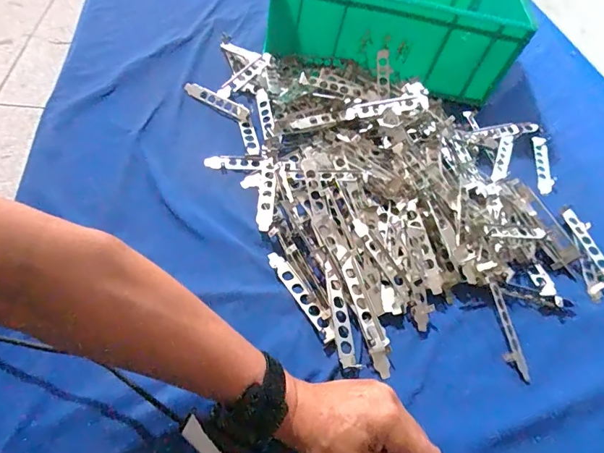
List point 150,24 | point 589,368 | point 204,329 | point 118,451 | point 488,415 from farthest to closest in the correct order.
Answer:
point 150,24 > point 589,368 > point 488,415 > point 118,451 > point 204,329

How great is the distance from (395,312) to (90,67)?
0.555m

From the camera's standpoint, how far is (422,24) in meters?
0.651

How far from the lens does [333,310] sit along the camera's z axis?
437 mm

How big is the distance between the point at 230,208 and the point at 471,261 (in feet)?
0.958

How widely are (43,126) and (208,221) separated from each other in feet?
0.878

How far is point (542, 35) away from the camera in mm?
921

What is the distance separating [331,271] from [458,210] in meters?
0.189

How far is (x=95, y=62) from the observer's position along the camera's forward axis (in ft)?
2.027

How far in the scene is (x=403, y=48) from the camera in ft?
2.205

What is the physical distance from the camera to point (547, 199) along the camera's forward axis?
2.068ft

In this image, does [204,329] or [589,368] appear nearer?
[204,329]

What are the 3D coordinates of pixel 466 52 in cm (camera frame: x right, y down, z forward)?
(25.5, -27.1, 66.7)

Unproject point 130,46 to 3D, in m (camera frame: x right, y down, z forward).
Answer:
(-0.284, -0.297, 0.669)

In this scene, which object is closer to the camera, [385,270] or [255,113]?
[385,270]

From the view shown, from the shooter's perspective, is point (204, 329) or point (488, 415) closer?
point (204, 329)

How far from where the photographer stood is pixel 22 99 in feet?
5.031

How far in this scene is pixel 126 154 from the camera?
1.753 feet

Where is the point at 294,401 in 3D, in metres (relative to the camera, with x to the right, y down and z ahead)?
(-0.006, 0.138, 0.328)

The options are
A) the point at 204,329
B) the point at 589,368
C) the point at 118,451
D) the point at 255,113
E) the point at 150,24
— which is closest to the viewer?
the point at 204,329

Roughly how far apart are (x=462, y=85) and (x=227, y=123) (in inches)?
15.54

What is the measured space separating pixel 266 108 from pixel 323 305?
0.324 metres

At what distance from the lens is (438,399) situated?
41.8cm
